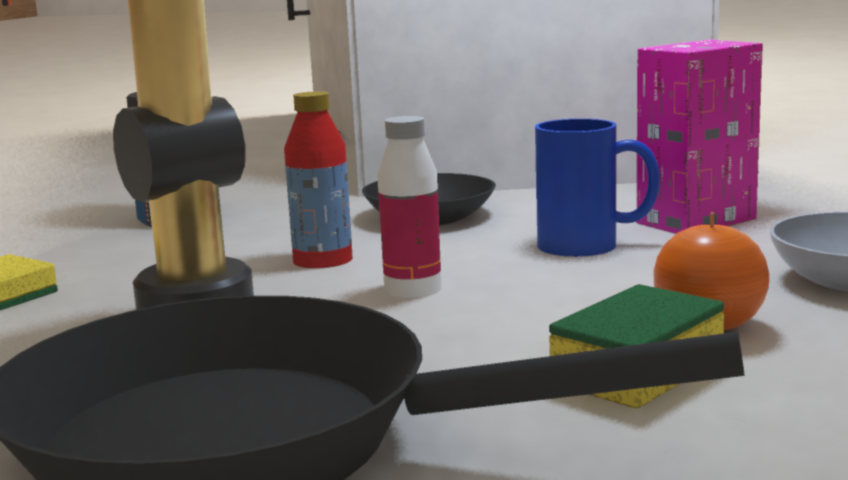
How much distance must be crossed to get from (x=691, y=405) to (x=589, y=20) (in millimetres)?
607

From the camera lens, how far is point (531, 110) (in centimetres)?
116.9

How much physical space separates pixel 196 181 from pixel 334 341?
0.174 m

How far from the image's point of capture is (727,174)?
99.1cm

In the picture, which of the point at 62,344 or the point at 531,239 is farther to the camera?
the point at 531,239

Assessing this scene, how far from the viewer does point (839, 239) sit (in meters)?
0.883

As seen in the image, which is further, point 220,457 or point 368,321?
point 368,321

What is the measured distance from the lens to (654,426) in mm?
610

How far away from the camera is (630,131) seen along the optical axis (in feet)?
3.866

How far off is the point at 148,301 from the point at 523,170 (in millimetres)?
514

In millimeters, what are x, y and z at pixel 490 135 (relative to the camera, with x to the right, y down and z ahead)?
(71, -112, 1174)

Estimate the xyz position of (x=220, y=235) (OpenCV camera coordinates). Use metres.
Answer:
(-0.151, -0.003, 0.810)

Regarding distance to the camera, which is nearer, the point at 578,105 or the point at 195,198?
the point at 195,198

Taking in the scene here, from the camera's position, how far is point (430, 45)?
3.762 feet

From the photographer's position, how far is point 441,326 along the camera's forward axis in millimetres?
782

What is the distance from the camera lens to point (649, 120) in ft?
3.247

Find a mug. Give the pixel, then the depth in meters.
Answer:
(583,186), 0.917 meters

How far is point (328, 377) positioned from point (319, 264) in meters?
0.255
